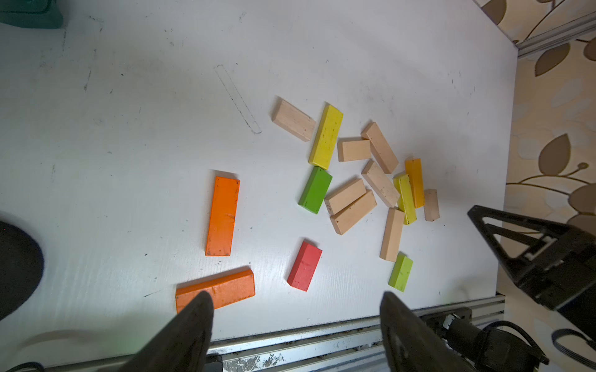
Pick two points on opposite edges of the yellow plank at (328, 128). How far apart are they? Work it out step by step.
Physical size ~ 8.8 cm
Edges: (318, 166), (335, 108)
Size in pixels = sqrt((335 - 318)**2 + (166 - 108)**2) = 60 px
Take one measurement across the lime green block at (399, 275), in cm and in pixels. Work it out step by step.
Physical size ~ 5.8 cm
Edges: (395, 288), (406, 257)
Size in pixels = sqrt((406 - 395)**2 + (288 - 257)**2) = 33 px
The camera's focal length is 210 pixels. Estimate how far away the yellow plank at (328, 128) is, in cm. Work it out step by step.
Depth = focal length * physical size / size in pixels = 210 * 8.8 / 60 = 30.8 cm
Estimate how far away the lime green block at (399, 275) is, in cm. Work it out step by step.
Depth = focal length * physical size / size in pixels = 210 * 5.8 / 33 = 36.9 cm
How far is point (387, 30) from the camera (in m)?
0.379
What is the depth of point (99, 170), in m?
0.207
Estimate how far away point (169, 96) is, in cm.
23.2
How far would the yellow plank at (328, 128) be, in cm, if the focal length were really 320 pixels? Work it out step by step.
Depth = focal length * physical size / size in pixels = 320 * 8.8 / 60 = 46.9 cm
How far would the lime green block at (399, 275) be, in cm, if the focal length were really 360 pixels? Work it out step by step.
Depth = focal length * physical size / size in pixels = 360 * 5.8 / 33 = 63.3 cm
